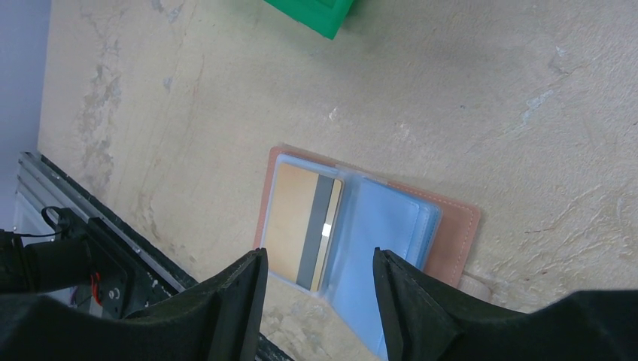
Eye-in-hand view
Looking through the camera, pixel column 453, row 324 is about 6.1 cm away.
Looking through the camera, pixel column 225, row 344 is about 8.6 cm away.
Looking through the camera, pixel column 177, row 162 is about 34.1 cm away.
